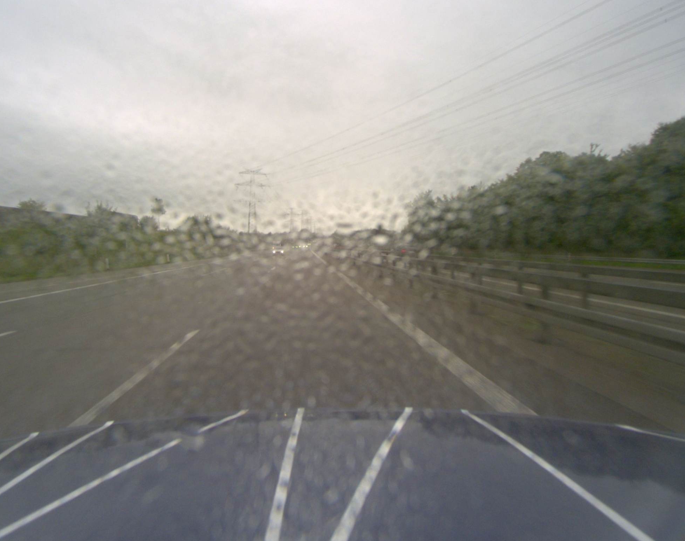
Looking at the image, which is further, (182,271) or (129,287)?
(182,271)

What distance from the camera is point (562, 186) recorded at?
4261 cm

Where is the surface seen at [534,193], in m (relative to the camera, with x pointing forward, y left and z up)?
(45.60, -24.96, 10.33)

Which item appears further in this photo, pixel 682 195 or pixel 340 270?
pixel 682 195

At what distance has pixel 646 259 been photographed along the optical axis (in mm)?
34380

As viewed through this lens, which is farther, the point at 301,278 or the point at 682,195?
the point at 682,195

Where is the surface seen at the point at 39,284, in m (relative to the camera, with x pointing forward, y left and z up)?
(15.07, 16.22, -0.81)

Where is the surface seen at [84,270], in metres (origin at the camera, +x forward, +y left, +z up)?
(24.84, 22.35, -0.02)

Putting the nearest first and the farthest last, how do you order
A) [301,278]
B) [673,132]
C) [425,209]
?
[301,278] < [673,132] < [425,209]

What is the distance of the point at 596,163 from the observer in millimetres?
41652

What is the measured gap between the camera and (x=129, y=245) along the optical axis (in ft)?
113

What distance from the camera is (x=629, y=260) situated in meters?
31.8

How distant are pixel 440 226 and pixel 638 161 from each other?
1277 inches

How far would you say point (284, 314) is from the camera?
7762 millimetres

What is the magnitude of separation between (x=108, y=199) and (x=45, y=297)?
22.5 metres

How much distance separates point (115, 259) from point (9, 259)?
381 inches

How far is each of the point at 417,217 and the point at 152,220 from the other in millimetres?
57317

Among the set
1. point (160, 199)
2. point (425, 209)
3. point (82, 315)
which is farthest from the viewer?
point (425, 209)

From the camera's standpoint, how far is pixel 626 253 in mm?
36619

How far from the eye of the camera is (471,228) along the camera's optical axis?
58.5 meters

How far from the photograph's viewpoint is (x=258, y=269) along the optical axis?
2181 cm

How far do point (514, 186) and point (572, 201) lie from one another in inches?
446

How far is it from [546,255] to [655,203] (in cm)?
962
